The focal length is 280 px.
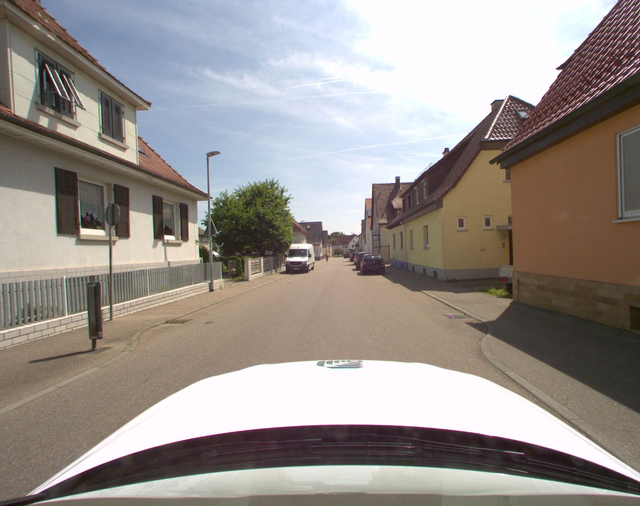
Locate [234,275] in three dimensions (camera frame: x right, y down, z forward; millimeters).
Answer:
(-6141, 1642, 21159)

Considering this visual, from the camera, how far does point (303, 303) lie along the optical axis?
8.97 metres

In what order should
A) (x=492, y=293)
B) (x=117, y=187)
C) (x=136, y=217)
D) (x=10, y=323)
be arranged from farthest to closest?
(x=136, y=217), (x=117, y=187), (x=492, y=293), (x=10, y=323)

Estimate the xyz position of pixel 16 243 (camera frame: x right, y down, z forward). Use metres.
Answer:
(-6.72, -0.20, 6.72)

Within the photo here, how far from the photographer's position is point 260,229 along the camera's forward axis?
2283cm

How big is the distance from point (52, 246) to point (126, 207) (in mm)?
2788

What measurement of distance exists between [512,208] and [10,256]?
39.4 feet

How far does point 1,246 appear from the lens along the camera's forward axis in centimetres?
646

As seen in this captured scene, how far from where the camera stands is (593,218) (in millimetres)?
4903

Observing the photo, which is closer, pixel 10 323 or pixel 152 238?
pixel 10 323

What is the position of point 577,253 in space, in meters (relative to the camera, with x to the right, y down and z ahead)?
(5.09, 0.01, 5.29)

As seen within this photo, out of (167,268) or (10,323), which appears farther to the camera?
(167,268)

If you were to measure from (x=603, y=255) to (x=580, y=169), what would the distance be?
1655 millimetres

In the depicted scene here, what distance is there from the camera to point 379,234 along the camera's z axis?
119ft

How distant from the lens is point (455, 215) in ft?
41.1

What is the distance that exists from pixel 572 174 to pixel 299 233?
147ft

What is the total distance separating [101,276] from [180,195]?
6386 millimetres

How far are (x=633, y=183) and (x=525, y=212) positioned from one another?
2624mm

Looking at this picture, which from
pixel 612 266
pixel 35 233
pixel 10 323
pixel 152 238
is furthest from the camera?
pixel 152 238

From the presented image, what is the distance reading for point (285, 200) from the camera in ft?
87.1

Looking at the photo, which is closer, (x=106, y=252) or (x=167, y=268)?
(x=106, y=252)

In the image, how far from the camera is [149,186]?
36.7 feet

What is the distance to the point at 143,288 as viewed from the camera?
9163 mm
